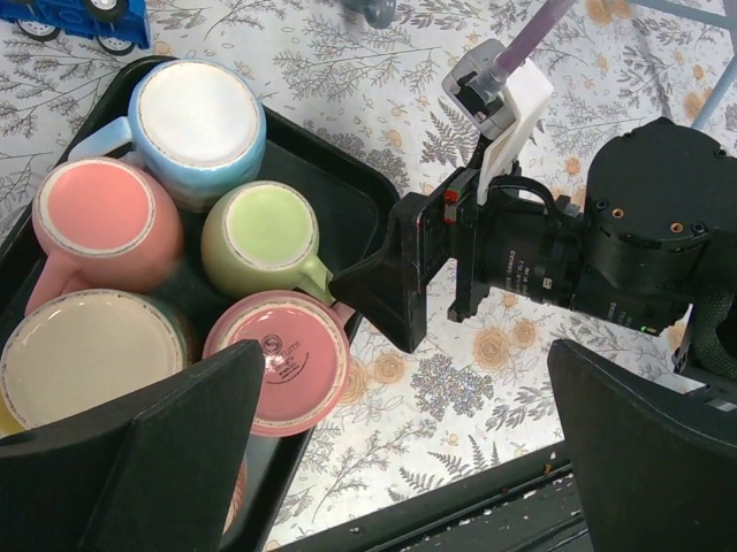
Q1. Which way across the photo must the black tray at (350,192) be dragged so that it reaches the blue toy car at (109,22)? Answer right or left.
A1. left

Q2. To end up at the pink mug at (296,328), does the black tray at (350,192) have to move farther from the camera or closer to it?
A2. closer

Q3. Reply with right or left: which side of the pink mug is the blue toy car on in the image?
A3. left

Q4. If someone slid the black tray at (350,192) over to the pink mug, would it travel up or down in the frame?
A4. down

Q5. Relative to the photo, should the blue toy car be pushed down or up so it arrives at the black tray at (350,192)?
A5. down

